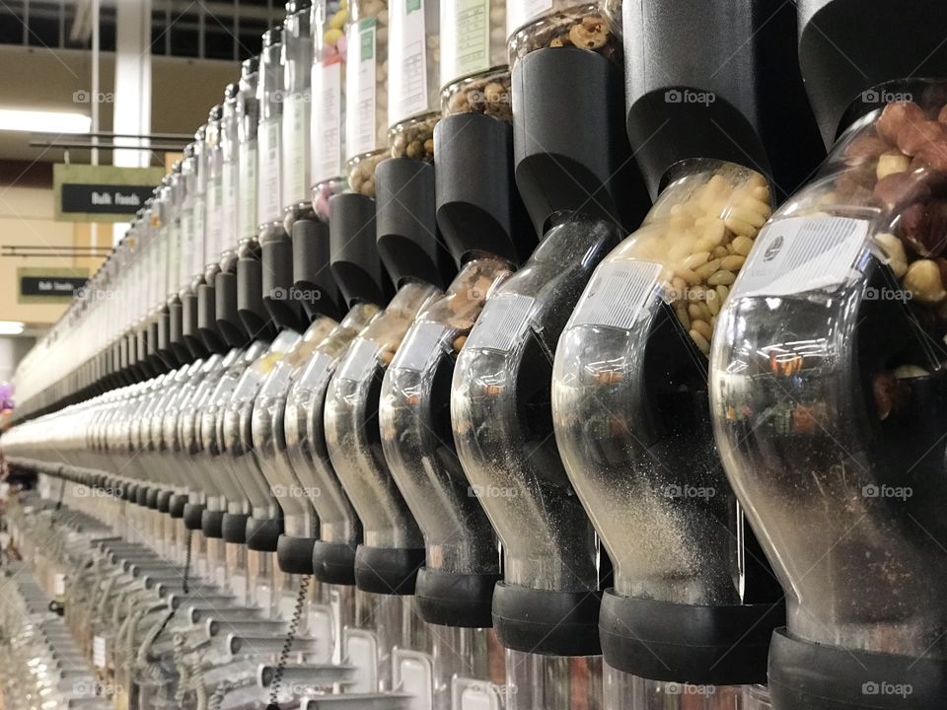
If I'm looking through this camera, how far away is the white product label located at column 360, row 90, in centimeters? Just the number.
186.0
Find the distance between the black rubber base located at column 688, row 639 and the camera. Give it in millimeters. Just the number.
1195
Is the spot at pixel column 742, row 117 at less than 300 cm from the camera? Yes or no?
Yes
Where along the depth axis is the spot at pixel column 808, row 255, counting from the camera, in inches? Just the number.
42.5
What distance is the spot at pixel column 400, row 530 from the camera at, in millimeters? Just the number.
1687
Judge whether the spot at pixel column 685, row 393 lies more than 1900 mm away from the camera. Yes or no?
No
